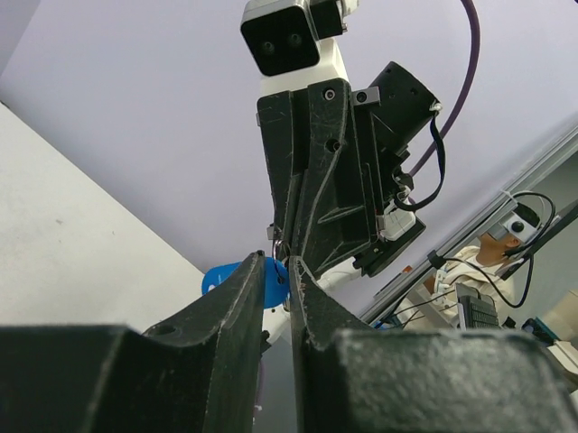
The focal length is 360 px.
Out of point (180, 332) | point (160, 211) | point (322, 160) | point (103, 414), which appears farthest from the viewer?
point (160, 211)

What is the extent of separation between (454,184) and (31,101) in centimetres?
98.6

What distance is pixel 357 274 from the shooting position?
0.578 metres

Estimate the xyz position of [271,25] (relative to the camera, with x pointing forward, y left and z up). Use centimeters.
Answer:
(20.6, 0.9, 11.4)

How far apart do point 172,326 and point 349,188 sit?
156mm

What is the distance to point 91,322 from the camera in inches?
21.23

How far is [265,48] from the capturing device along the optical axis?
0.715 feet

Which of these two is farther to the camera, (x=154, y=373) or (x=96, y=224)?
(x=96, y=224)

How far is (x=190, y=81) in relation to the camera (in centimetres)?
77.6

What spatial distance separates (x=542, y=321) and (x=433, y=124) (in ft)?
10.268

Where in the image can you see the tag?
(226, 275)

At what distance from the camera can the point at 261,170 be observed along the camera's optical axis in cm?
81.4

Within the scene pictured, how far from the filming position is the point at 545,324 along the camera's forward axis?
2.635 meters

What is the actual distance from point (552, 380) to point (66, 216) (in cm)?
77.7

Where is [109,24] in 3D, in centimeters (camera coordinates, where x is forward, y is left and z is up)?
(76.1, 38.5, 42.5)

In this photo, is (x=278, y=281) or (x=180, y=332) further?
(x=278, y=281)

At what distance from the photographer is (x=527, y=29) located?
26.24 inches

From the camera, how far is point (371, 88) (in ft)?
0.693
